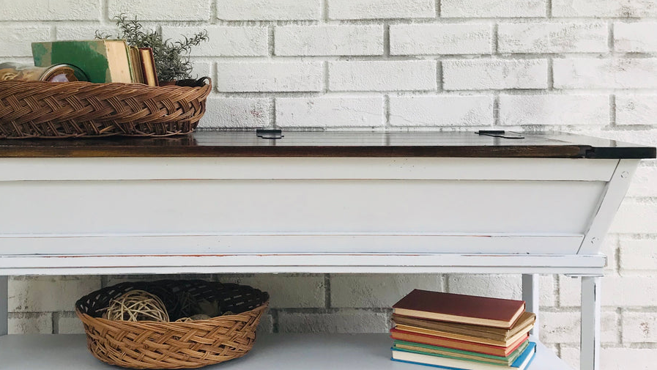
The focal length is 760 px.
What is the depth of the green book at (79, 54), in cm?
176.1
